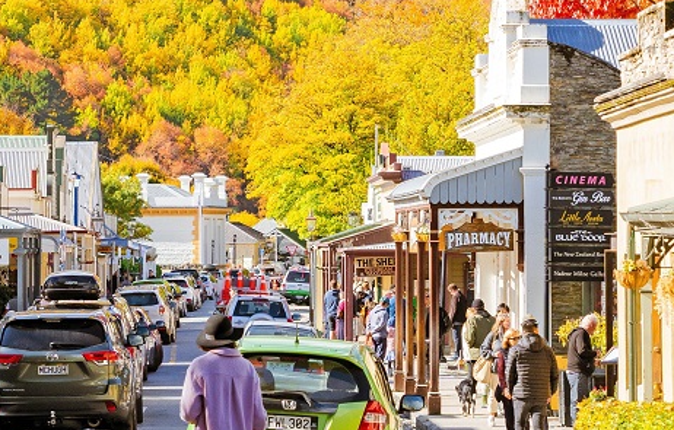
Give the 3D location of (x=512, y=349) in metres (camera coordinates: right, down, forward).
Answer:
(2.04, 1.55, 22.59)

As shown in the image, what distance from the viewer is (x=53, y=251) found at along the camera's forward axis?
251 ft

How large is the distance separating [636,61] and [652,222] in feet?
30.4

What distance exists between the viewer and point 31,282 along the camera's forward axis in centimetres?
6566

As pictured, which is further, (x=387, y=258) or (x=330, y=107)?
(x=330, y=107)

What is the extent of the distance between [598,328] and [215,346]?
54.5 ft

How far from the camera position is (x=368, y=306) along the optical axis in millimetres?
49522

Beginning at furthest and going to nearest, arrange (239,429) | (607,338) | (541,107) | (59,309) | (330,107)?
(330,107), (541,107), (607,338), (59,309), (239,429)

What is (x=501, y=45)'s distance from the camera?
39949 millimetres

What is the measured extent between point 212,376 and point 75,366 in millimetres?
10809

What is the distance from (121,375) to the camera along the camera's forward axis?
24.3 metres

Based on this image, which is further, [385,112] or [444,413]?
[385,112]

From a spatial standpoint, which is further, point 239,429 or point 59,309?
point 59,309

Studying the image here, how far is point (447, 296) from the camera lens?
52.7 meters

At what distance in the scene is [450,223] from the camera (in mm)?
33386

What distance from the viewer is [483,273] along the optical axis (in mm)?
45642

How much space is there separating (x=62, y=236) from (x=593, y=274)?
3557 cm

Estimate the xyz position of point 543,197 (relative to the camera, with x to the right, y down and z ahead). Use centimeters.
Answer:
(369, -32, 3469)

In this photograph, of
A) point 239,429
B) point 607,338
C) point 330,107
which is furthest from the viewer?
point 330,107

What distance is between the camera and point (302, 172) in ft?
240

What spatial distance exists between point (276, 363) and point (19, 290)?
4335cm

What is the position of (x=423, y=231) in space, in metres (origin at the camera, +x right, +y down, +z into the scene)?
(1.45, 0.26, 32.36)

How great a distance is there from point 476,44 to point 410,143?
5.30 m
